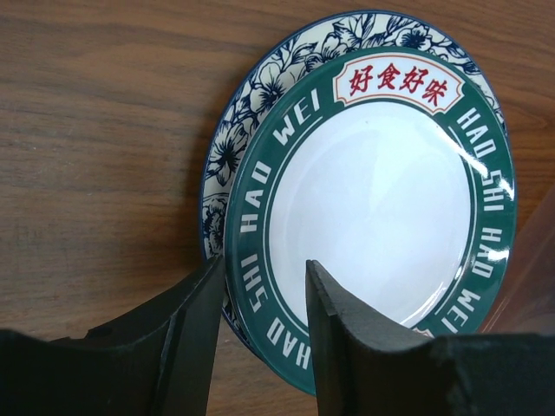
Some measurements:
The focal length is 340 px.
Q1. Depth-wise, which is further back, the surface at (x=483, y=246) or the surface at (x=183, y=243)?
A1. The surface at (x=483, y=246).

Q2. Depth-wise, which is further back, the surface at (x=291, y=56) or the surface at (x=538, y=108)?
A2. The surface at (x=538, y=108).

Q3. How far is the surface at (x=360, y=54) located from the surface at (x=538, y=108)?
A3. 19.8 cm.

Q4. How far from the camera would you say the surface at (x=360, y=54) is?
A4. 16.7 cm.

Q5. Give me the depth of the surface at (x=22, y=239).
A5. 15.0 cm.

